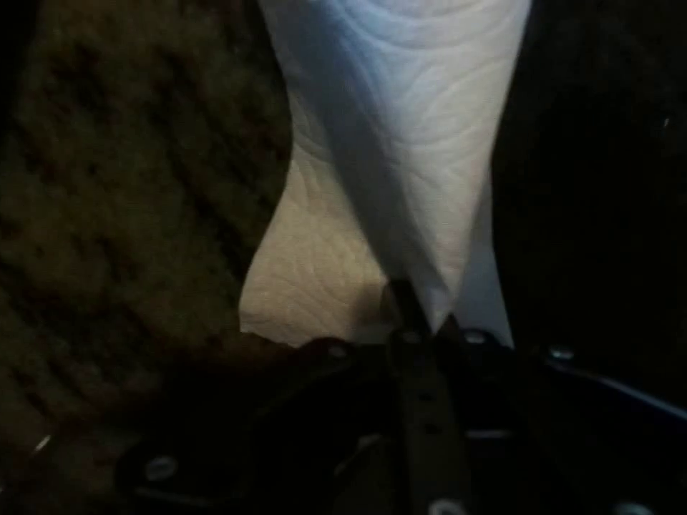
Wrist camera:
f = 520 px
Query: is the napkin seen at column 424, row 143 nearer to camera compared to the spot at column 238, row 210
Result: yep
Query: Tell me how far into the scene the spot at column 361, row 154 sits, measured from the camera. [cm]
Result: About 16.6 cm.
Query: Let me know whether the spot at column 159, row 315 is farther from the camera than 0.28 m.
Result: nope
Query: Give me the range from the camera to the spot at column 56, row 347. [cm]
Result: Approximately 21.2 cm.
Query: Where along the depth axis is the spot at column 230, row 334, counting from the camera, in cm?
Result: Approximately 20.8 cm.
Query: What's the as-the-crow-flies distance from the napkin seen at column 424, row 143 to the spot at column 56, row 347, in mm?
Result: 169 mm
